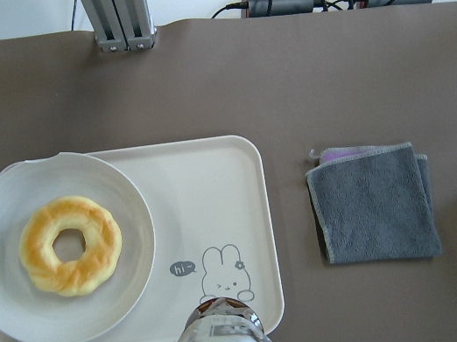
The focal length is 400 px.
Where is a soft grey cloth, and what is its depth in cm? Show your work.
Pixel: (369, 190)
Edge pixels: (314, 207), (431, 198)
Span in the image = √((431 − 314)² + (207 − 198)²) = 117 px
True span ≈ 13.2 cm
Distance = focal length × true span / span in the image = 400 × 13.2 / 117 = 45.1 cm
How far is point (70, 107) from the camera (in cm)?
48.4
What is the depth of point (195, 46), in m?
0.495
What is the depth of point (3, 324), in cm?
41.1
